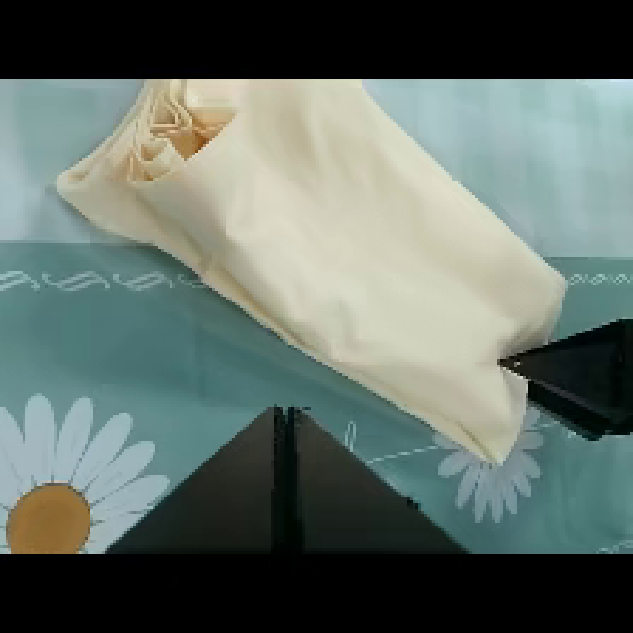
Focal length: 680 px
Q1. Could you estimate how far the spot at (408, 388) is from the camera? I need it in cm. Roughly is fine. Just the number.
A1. 43

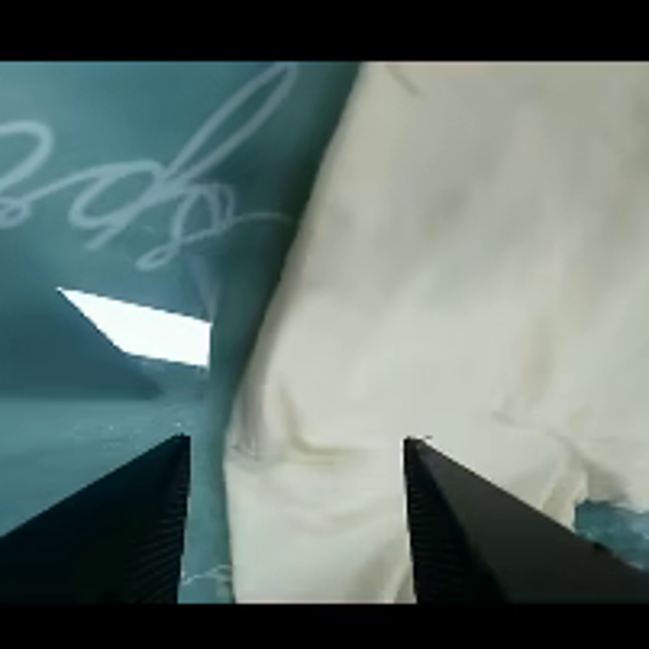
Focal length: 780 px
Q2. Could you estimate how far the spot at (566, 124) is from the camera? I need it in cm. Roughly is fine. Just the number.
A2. 19

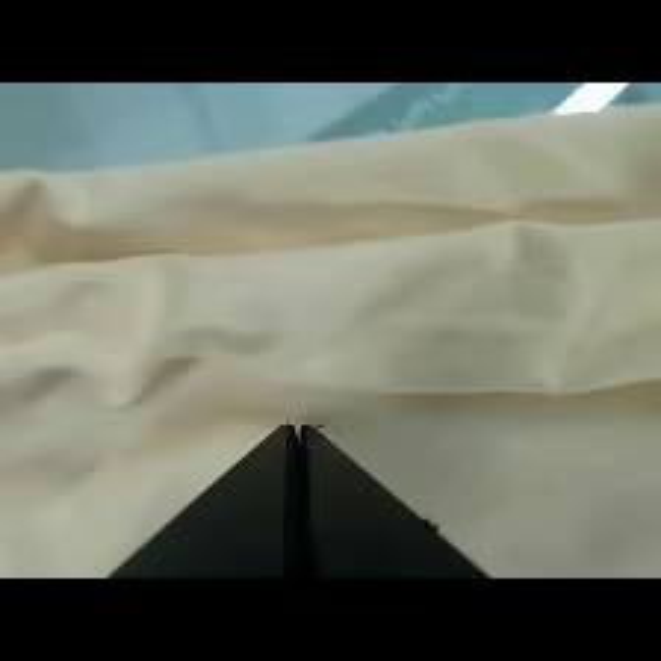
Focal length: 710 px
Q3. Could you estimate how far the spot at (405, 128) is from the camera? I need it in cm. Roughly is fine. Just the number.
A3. 33

